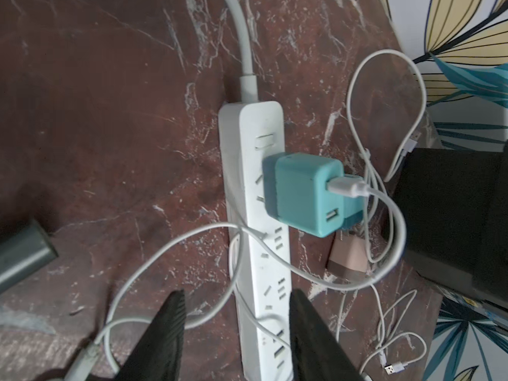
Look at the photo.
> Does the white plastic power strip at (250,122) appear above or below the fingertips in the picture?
Above.
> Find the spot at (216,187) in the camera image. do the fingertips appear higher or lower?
Lower.
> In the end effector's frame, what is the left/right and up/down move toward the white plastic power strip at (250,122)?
Right: 1.0 cm / up: 3.0 cm.
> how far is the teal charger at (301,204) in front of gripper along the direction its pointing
Approx. 6.2 cm.
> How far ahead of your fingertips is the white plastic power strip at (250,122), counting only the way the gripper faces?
Approx. 9.6 cm.
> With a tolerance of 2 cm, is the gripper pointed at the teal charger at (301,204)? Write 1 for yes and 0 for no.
0
